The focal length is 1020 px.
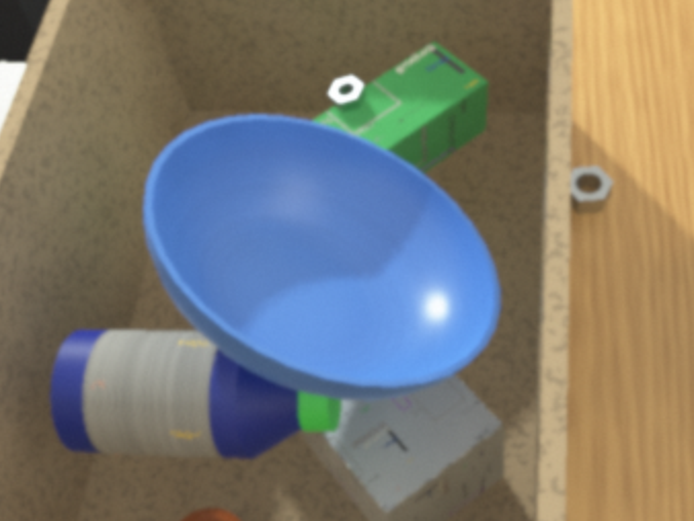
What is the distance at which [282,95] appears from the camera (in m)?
0.688

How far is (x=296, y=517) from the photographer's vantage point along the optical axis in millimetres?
531

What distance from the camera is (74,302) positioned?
1.778 ft

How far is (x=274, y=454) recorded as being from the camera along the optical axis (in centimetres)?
55.4

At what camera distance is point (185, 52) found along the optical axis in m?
0.667

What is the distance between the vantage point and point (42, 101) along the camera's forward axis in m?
0.505

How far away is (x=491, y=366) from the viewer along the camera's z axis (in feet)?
1.862

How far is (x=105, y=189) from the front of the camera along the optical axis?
1.898 ft

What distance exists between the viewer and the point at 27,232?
19.36 inches
